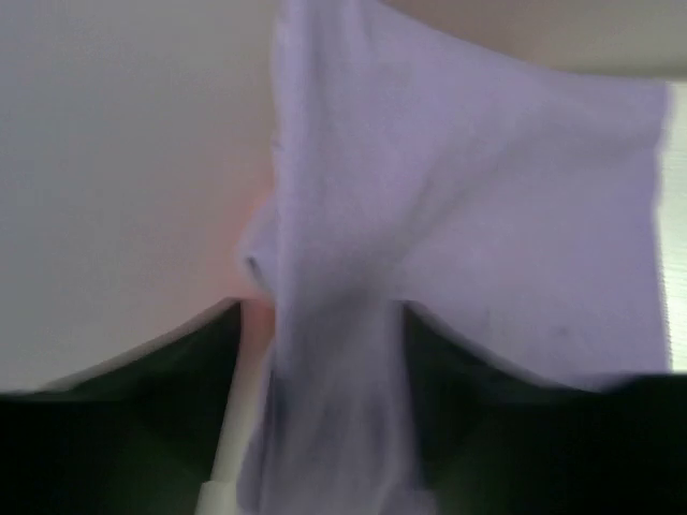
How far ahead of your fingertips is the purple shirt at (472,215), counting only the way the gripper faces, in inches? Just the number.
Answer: 3.2
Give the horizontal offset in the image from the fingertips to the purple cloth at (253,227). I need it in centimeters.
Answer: left by 6.1
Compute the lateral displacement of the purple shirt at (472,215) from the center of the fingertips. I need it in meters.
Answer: right by 0.079
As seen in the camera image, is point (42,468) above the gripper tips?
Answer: no
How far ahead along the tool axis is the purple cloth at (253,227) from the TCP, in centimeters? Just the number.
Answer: 15.4
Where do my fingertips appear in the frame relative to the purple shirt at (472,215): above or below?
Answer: below
